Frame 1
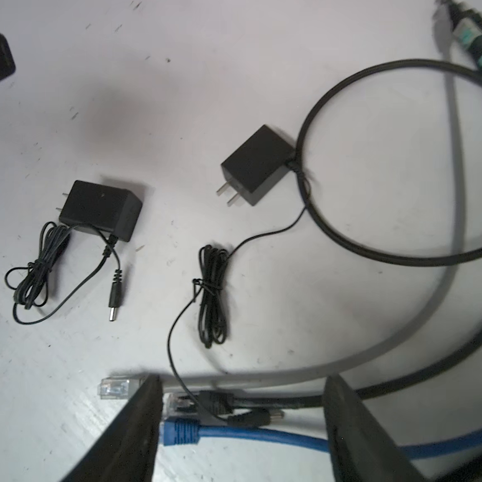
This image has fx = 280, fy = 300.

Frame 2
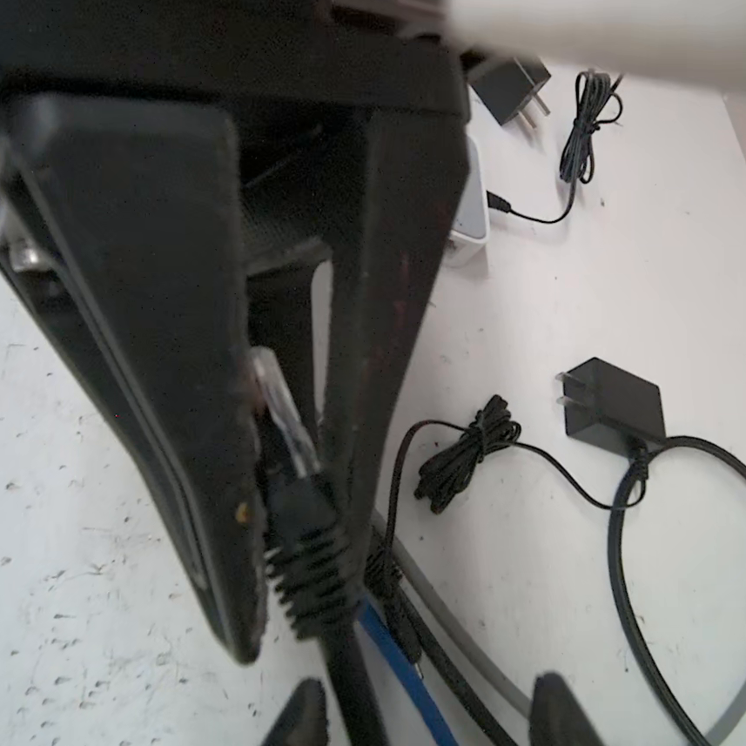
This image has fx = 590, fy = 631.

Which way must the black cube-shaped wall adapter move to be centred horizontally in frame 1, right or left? right
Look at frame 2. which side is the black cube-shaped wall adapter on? right
